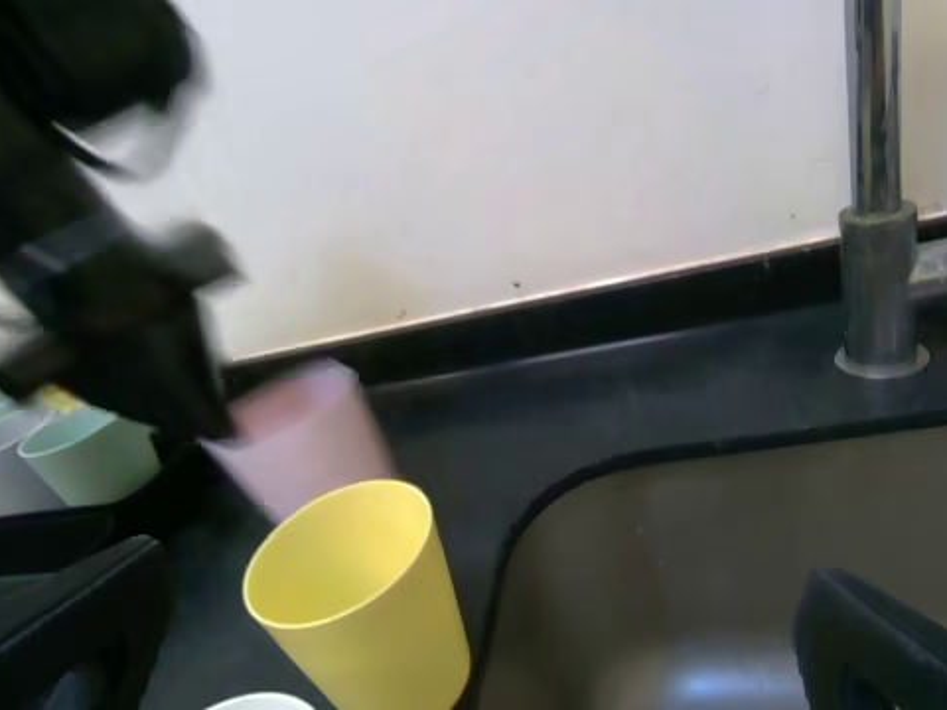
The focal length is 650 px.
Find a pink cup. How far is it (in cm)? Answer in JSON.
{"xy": [308, 450], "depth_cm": 32.0}
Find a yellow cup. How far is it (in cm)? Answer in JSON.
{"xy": [316, 578], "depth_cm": 27.3}
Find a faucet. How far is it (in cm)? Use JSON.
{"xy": [900, 273], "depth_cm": 35.6}
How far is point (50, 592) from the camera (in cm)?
7.6
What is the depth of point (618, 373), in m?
0.464
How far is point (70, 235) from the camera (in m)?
0.252
